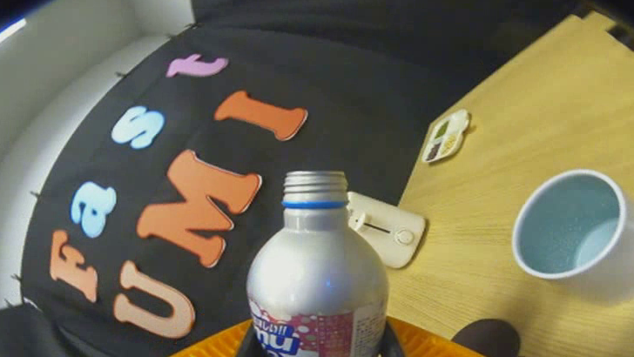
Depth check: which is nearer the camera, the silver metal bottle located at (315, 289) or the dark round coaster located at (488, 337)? The silver metal bottle is in front.
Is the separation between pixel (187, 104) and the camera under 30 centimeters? no
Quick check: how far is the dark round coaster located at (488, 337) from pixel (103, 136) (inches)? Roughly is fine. Close to 43 inches.
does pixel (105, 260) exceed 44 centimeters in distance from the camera yes
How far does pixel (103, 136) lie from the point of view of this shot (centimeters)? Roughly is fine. Close to 76 centimeters.
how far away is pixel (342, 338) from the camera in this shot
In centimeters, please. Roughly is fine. Close to 9 centimeters.
